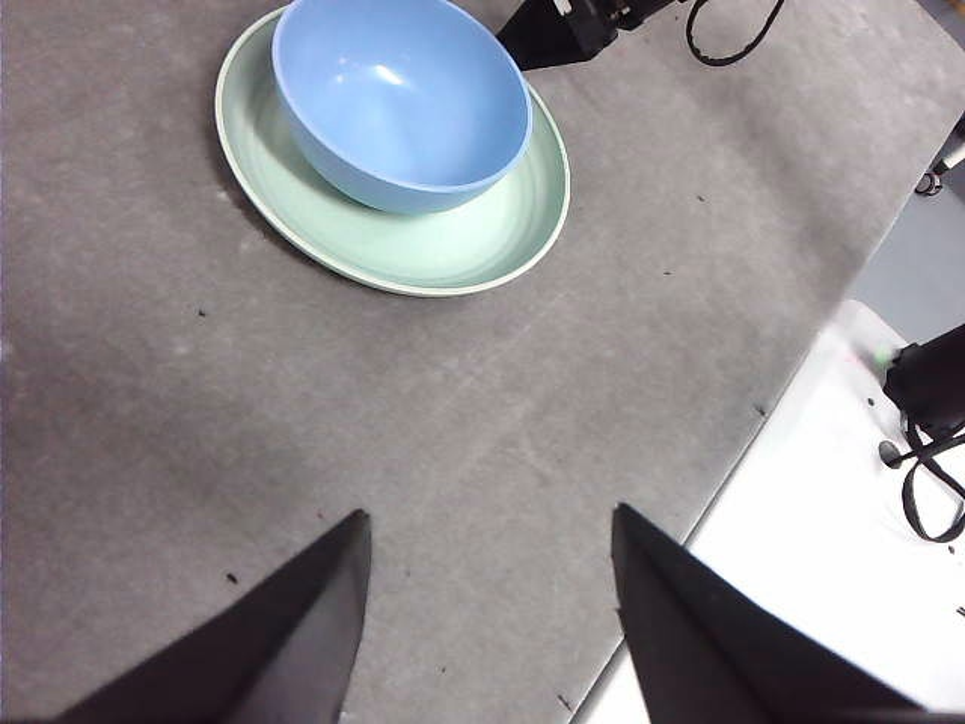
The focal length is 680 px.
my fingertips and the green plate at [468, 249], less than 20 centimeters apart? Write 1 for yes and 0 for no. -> 0
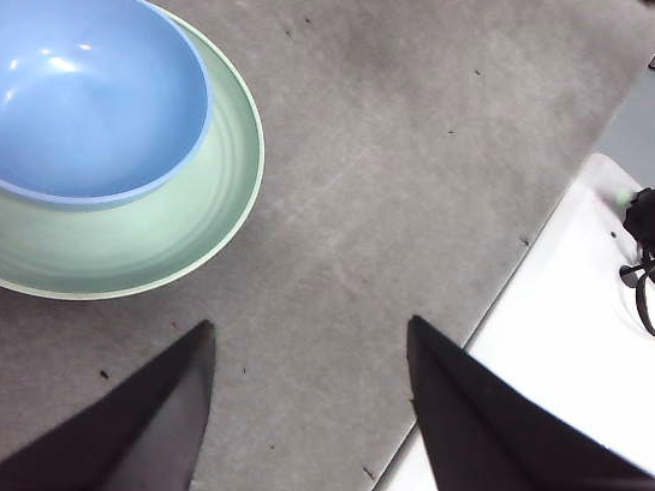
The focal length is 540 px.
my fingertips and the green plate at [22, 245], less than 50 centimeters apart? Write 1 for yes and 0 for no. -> 1
